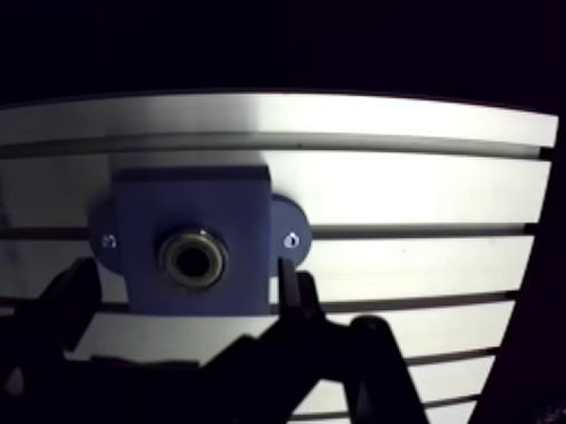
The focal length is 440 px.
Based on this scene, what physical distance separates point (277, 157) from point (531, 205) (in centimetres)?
16.3

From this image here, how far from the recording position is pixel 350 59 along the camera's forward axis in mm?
206

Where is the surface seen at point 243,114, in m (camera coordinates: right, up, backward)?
(-0.019, 0.048, -0.208)

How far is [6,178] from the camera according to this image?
0.678ft

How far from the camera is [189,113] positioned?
0.672 ft

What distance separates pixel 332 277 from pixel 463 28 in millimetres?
160

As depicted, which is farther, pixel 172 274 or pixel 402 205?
pixel 402 205

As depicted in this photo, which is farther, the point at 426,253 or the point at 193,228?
the point at 426,253

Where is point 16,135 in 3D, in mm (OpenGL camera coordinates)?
(-142, 42, -198)

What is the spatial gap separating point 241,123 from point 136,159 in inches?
2.23

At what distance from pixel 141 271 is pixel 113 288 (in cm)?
4.5

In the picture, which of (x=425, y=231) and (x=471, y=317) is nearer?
(x=425, y=231)

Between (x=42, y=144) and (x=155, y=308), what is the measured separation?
0.358 ft

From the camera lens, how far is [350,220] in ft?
0.765

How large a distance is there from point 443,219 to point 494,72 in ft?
0.299

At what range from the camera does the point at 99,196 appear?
0.216 meters

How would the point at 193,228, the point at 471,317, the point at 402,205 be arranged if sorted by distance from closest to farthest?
the point at 193,228, the point at 402,205, the point at 471,317

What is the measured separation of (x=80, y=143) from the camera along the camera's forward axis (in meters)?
0.210

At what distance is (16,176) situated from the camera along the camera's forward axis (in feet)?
0.679

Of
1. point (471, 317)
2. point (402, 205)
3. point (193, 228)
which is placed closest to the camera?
point (193, 228)

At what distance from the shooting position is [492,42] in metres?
0.213

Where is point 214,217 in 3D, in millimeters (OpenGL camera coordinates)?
(-32, -2, -200)

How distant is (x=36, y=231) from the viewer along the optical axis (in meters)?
0.227
